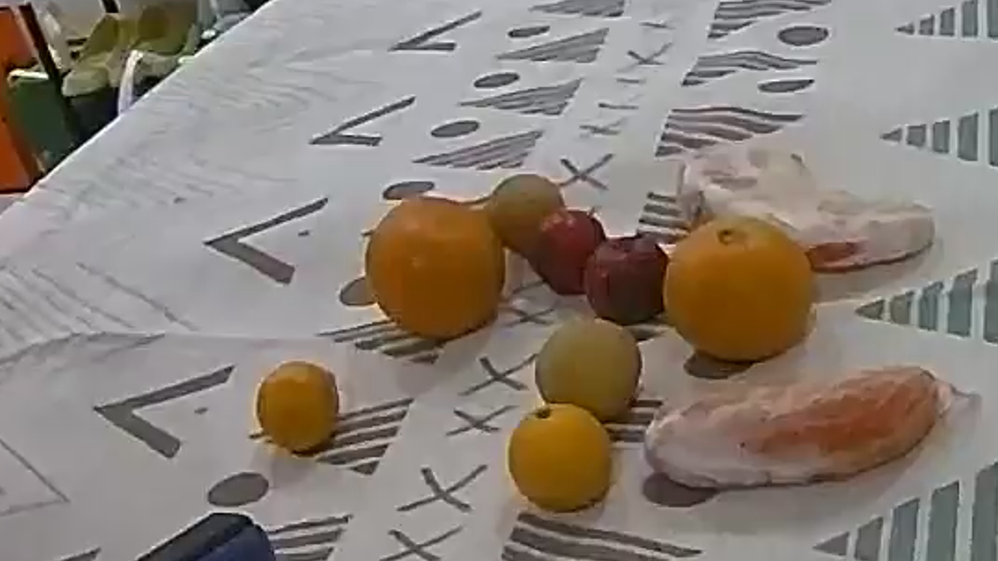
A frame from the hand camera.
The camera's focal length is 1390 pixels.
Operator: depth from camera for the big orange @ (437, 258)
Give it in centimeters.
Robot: 38.4 cm
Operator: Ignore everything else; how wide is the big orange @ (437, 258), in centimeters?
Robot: 4.0 cm
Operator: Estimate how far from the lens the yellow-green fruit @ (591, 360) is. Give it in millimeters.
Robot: 342 mm
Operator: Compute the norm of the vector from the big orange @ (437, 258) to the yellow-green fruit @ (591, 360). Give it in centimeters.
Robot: 6.7 cm
